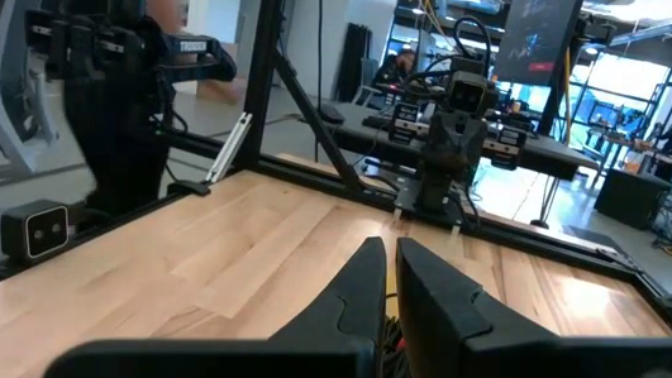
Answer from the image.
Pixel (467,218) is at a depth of 0.749 m.
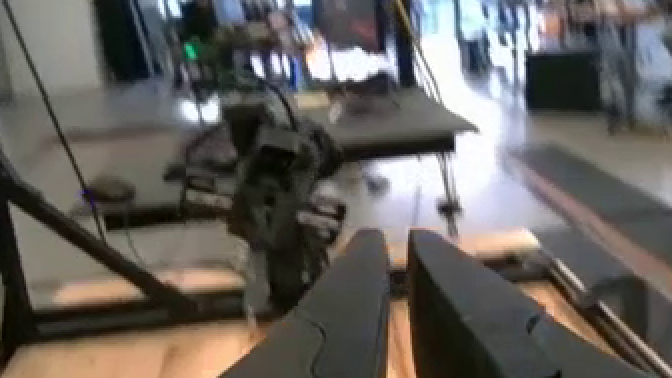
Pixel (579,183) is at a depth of 3.798 m.
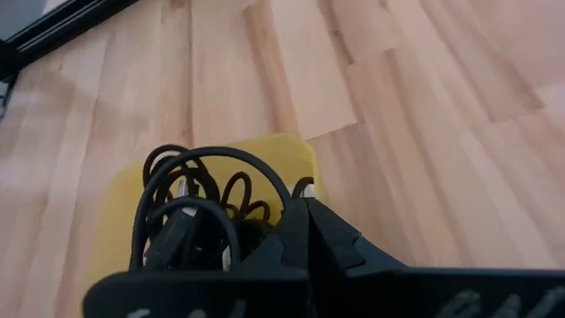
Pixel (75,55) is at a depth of 0.409 m.
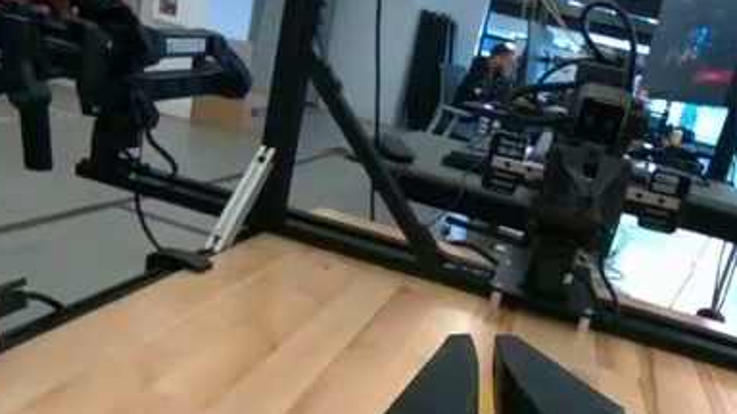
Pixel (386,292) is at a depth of 0.696 m.
